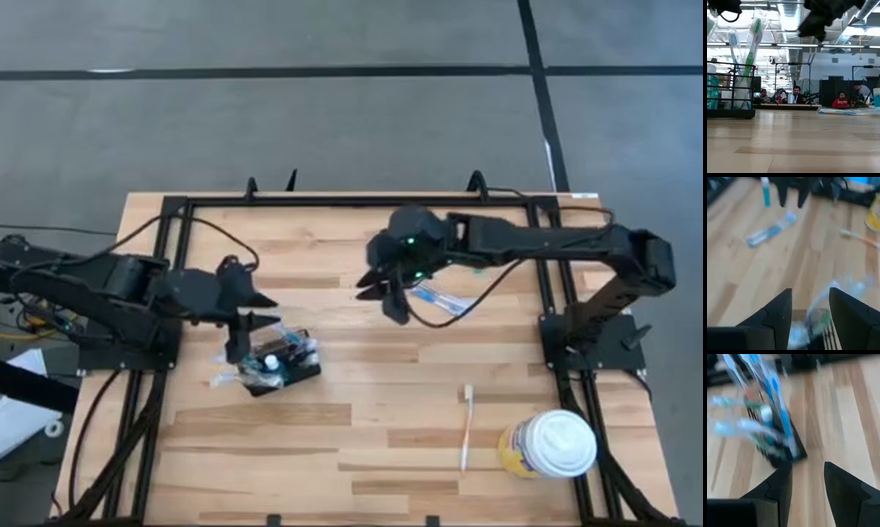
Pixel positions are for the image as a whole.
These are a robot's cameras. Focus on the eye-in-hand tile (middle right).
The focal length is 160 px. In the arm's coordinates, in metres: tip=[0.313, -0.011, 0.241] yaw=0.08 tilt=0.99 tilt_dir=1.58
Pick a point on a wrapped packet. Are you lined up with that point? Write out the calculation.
Wrapped packet: at (771, 229)
Where the gripper would land if lowered vertically: (789, 348)
Offset right in the picture ≈ -0.071 m
Offset up in the picture ≈ 0.334 m
Picture right, in the arm's axes = (cos(yaw), sin(yaw)) = (cos(0.08), sin(0.08)) = (0.997, 0.080)
Picture up, in the arm's axes = (-sin(yaw), cos(yaw)) = (-0.080, 0.997)
Move = offset right · picture right + offset up · picture up = -0.071 · (0.997, 0.080) + 0.334 · (-0.080, 0.997) = (-0.098, 0.327) m
New position = tip + move = (0.313, -0.011) + (-0.098, 0.327) = (0.215, 0.316) m
Distance to move = √((-0.098)² + 0.327²) = 0.341 m
Lined up (within 0.02 m)? 0.341 ≥ 0.02, so no
